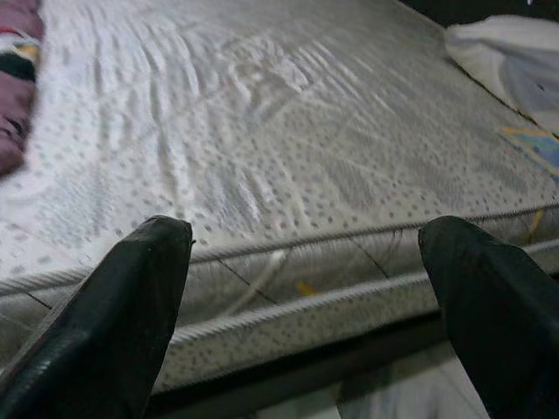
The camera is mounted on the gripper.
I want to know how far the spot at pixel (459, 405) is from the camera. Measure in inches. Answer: roughly 28.4 inches
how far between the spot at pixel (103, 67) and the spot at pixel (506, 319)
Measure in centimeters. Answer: roughly 58.5 centimeters
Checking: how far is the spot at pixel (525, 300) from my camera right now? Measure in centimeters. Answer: roughly 6.3 centimeters
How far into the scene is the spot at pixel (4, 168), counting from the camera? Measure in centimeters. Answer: roughly 32.3 centimeters
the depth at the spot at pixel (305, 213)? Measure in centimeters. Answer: roughly 38.8 centimeters
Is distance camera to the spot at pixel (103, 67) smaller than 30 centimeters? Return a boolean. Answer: false
